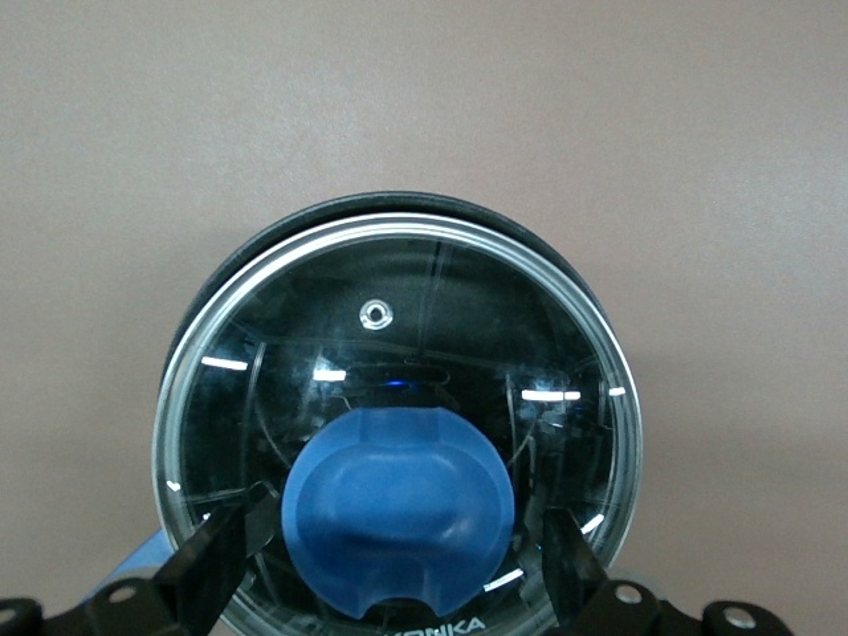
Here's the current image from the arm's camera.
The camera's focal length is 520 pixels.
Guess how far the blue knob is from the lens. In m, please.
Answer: 0.134 m
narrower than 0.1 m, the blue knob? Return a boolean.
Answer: true
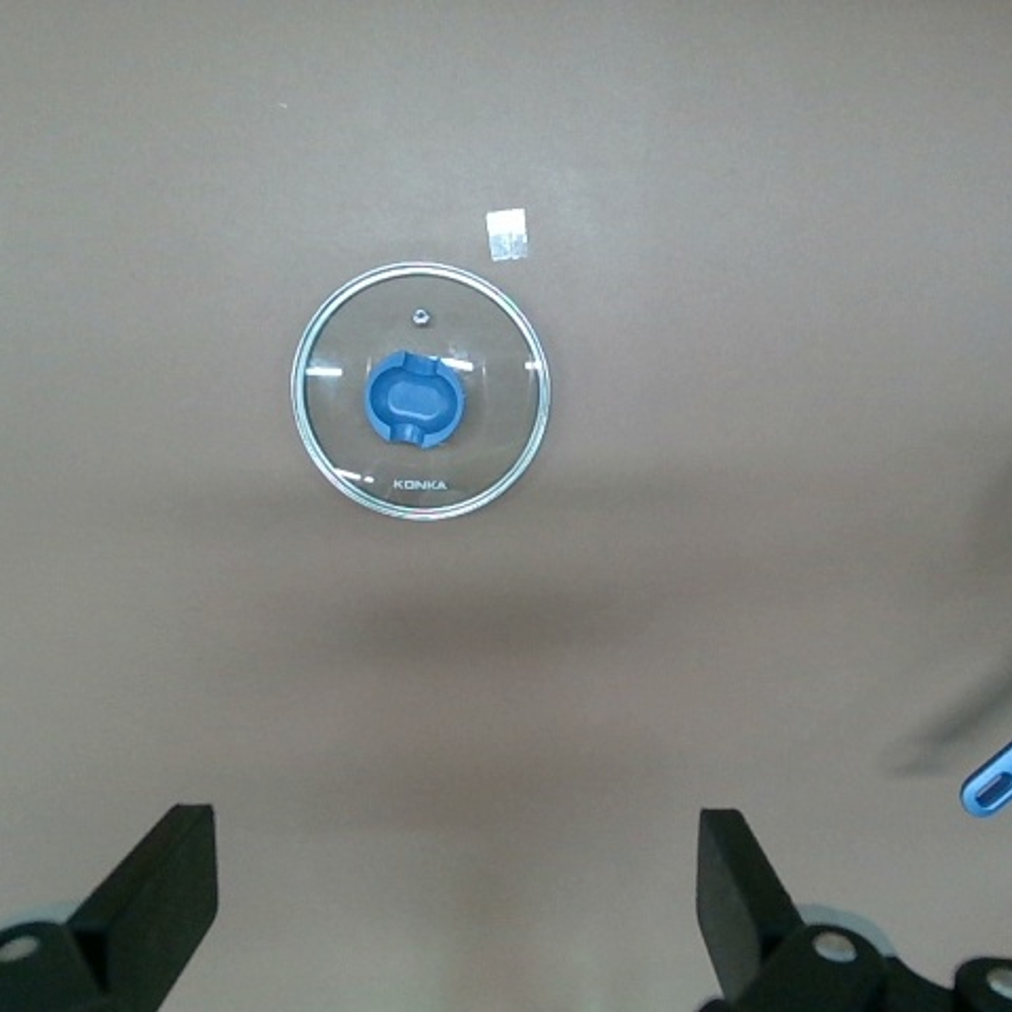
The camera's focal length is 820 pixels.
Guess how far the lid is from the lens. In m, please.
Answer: 0.519 m
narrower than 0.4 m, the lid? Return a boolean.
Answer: true
